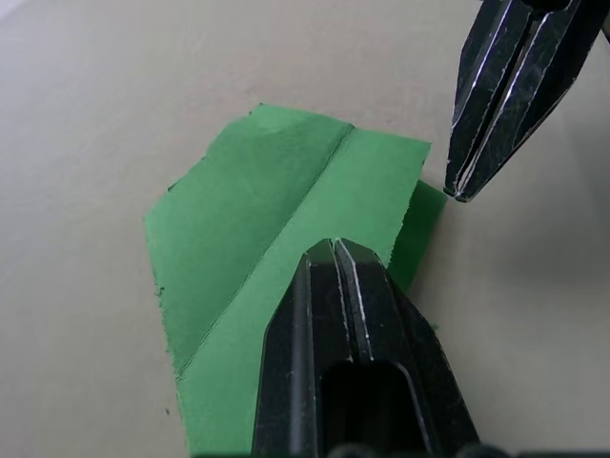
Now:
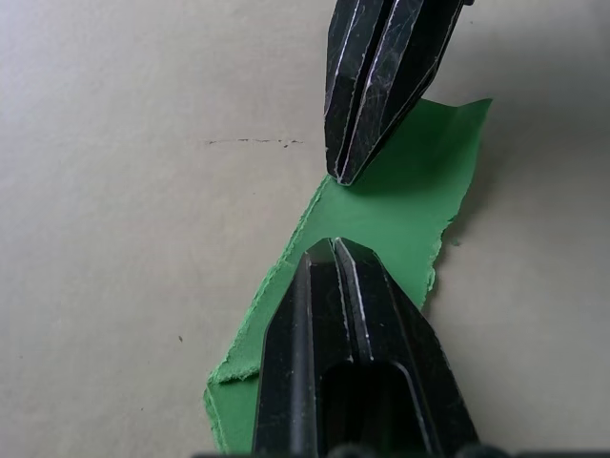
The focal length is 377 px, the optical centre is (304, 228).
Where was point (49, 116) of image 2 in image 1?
[67, 179]
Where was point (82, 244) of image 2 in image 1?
[84, 304]
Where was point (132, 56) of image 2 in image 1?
[149, 130]
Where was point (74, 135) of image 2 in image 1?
[88, 199]
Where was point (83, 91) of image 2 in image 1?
[101, 158]
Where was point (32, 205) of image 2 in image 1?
[42, 262]
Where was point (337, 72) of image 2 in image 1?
moved
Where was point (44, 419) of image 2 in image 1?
out of view
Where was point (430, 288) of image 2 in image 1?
hidden
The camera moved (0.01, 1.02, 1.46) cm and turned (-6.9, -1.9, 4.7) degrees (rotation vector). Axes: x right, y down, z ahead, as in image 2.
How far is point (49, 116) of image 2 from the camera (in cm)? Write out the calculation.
Match in image 1: (67, 179)
Lens distortion: small
With the camera's turn undone = (67, 179) rotated by (6.9, 1.9, -4.7) degrees = (75, 153)
Parallax in y = 153 - 116 = 37 px
Pixels from centre = 153 - 228 = -75 px
Depth = (focal length × move down - pixels from centre × move ahead) / parallax = (377 × 1.02 - (-75) × 1.46) / 37 = (384.54 - (-109.5)) / 37 = 494.04 / 37 = 13.4 cm
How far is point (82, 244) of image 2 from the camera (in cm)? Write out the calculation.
Match in image 1: (84, 304)
Lens distortion: small
With the camera's turn undone = (84, 304) rotated by (6.9, 1.9, -4.7) degrees = (109, 273)
Parallax in y = 273 - 244 = 29 px
Pixels from centre = 273 - 228 = 45 px
Depth = (focal length × move down - pixels from centre × move ahead) / parallax = (377 × 1.02 - 45 × 1.46) / 29 = (384.54 - 65.7) / 29 = 318.84 / 29 = 11.0 cm
